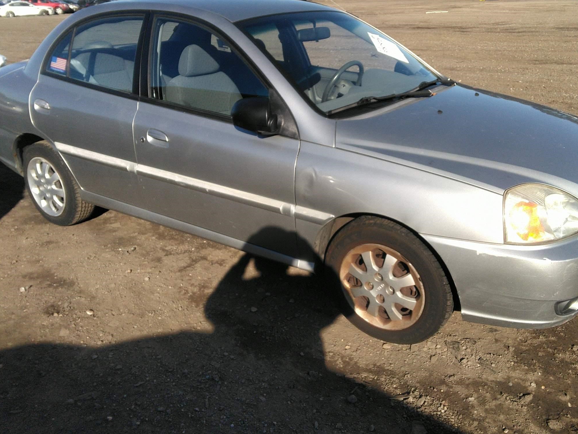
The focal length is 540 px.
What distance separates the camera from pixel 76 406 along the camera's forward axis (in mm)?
2716

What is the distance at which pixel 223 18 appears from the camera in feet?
11.1

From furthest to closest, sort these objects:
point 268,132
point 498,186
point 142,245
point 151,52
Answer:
point 142,245, point 151,52, point 268,132, point 498,186

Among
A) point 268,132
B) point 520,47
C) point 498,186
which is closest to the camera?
point 498,186

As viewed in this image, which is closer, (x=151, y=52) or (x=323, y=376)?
(x=323, y=376)

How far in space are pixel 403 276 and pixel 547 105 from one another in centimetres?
581

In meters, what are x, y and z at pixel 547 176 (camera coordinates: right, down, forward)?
(1.30, -0.20, 2.65)

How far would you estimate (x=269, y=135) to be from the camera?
3.08 metres

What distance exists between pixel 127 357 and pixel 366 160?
66.5 inches

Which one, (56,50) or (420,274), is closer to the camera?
(420,274)

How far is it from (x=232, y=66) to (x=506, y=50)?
1142 cm

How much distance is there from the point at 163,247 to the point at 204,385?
170 centimetres

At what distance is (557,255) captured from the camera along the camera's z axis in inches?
97.8

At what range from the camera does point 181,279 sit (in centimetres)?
383

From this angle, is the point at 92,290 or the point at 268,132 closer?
the point at 268,132

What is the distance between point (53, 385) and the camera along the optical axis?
287 cm

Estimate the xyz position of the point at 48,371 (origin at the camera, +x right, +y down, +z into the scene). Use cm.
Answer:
(-127, 82, 298)

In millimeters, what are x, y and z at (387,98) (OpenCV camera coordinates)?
(625, -751, 3379)

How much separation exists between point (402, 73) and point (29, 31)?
78.6 ft

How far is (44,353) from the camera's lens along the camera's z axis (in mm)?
3122

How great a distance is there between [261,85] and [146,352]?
5.40ft

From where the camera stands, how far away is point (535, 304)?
2.59 metres

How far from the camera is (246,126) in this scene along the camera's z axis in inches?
118
